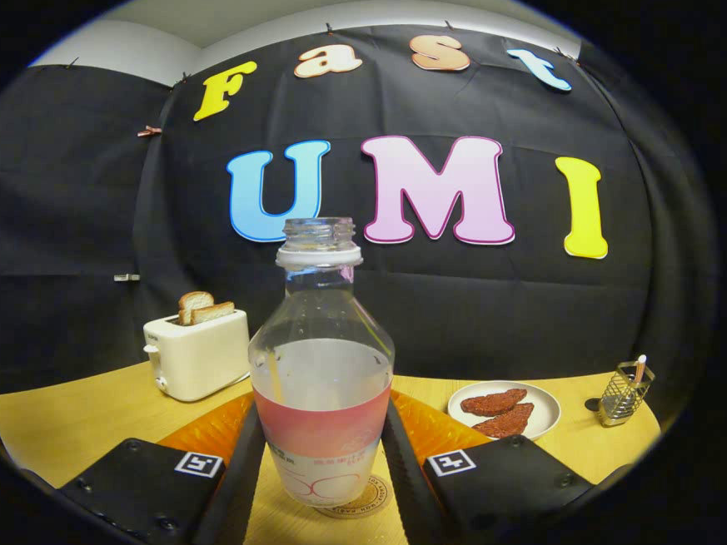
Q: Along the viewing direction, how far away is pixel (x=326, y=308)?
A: 9.2 centimetres
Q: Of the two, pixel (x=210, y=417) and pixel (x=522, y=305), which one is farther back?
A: Pixel (x=522, y=305)
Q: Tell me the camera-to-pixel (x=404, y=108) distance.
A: 55.8 centimetres
